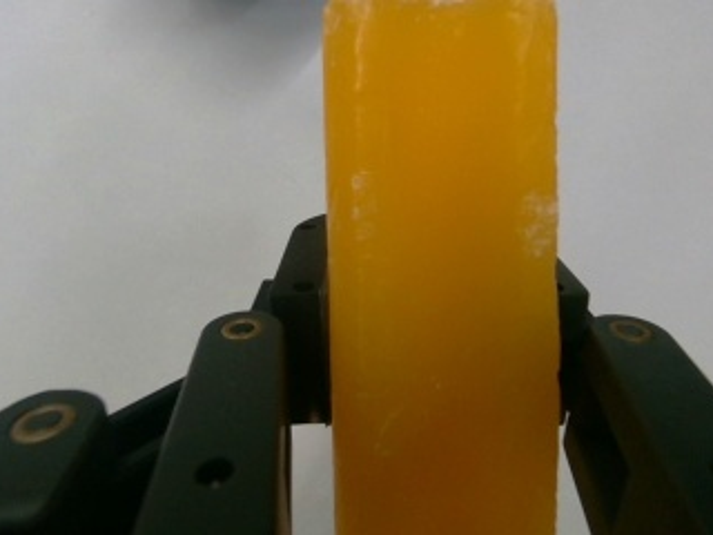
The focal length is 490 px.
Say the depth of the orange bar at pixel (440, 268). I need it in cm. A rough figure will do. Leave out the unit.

7

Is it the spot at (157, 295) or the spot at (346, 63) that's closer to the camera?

spot at (346, 63)

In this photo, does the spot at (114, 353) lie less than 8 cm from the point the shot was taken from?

No.

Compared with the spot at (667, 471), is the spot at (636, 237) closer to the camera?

No.

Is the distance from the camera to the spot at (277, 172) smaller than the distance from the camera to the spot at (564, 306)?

No.

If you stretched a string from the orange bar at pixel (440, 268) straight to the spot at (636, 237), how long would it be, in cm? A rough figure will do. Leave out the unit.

17

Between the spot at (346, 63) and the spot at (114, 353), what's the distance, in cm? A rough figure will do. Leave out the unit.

16

